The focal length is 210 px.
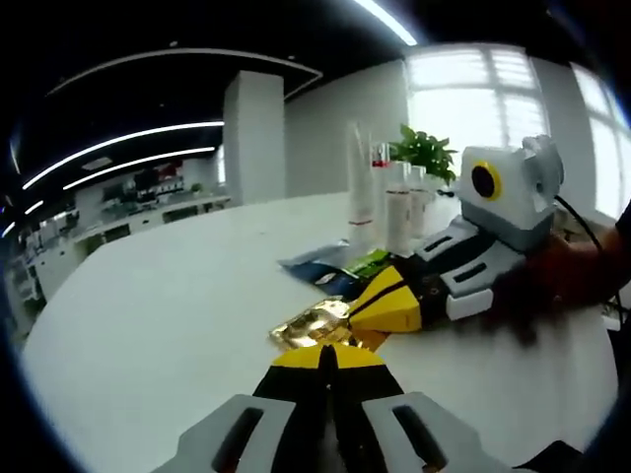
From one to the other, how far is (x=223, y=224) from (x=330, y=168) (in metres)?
2.825

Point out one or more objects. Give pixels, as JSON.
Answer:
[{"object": "white table", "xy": [148, 325]}]

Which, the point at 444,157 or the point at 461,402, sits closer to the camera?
the point at 461,402

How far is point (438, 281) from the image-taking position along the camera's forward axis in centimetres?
11.9

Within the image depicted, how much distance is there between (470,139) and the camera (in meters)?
1.588

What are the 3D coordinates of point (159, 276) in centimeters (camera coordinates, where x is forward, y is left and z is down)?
(22.6, 23.6, 4.0)

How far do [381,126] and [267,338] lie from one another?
2815 mm

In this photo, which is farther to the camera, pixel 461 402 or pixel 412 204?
pixel 412 204

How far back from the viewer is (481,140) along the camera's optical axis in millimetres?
1501

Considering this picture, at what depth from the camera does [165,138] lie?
128.99 inches

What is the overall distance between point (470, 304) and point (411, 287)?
0.137 feet

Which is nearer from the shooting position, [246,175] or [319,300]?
[319,300]

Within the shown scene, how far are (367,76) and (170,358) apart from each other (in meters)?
3.280

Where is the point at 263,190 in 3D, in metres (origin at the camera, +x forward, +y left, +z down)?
(2.588, 0.809, -0.759)

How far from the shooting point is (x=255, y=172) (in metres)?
2.453

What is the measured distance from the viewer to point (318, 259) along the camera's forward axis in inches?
9.93

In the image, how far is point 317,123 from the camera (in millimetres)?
3006

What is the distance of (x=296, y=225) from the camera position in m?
0.451
